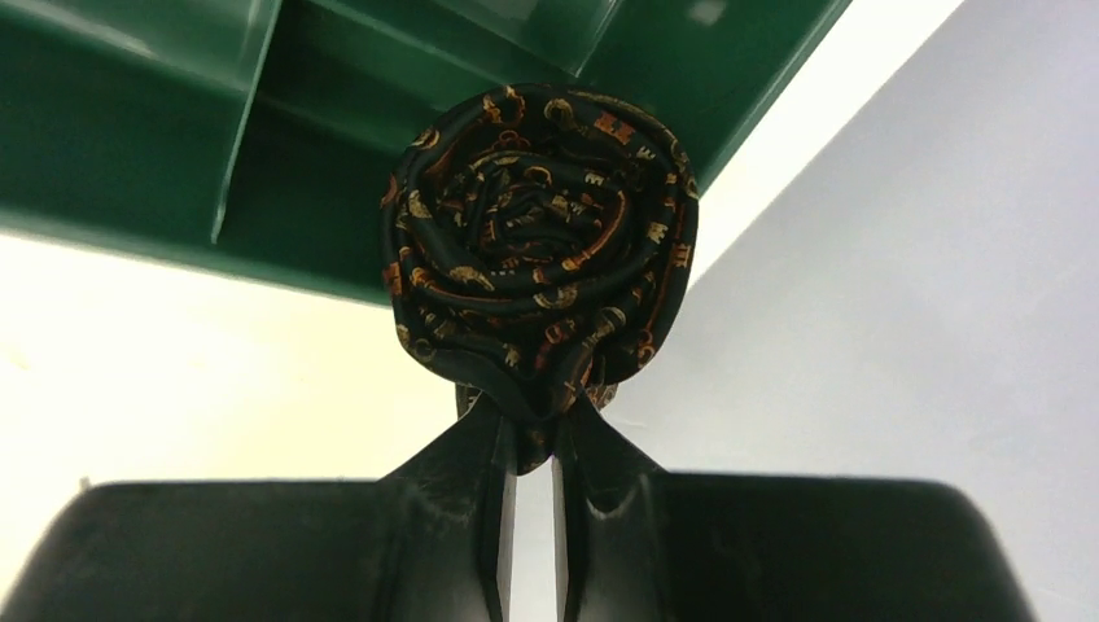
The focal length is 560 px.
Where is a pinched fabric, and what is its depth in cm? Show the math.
Position in the image: (539, 201)
Opposite edges: (420, 361), (659, 123)
Span in pixels = sqrt((659 - 420)^2 + (361 - 123)^2) = 337 px
Physical span: about 8.0 cm
Depth = focal length * physical span / span in pixels = 560 * 8.0 / 337 = 13.3 cm
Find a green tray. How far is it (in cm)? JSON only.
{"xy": [211, 119], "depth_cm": 17.1}
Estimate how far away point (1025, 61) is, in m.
0.28
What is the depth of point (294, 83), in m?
0.19
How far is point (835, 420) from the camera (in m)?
0.30
